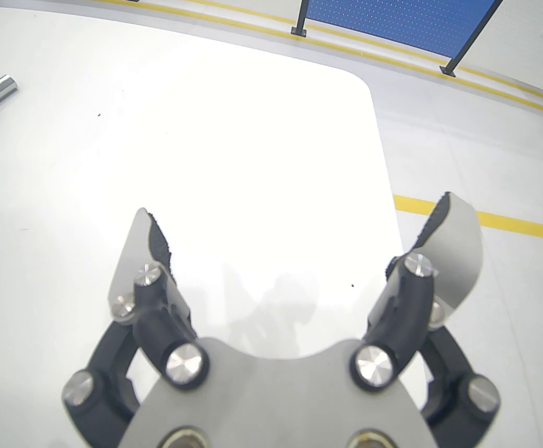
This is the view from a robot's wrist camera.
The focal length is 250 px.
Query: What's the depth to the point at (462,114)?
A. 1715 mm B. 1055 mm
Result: A.
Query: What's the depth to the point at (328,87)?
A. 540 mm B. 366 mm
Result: B.
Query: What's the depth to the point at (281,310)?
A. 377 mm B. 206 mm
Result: B.
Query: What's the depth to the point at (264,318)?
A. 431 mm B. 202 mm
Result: B.
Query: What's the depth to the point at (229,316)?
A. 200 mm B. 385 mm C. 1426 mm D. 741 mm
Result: A.
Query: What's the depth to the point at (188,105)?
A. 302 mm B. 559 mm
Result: A.
